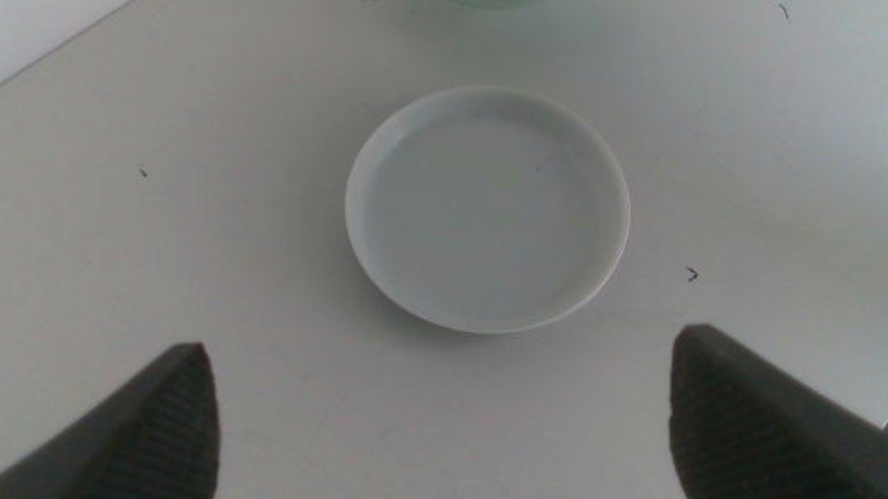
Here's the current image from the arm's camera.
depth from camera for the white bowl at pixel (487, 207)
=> 0.53m
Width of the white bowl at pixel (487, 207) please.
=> 0.19m
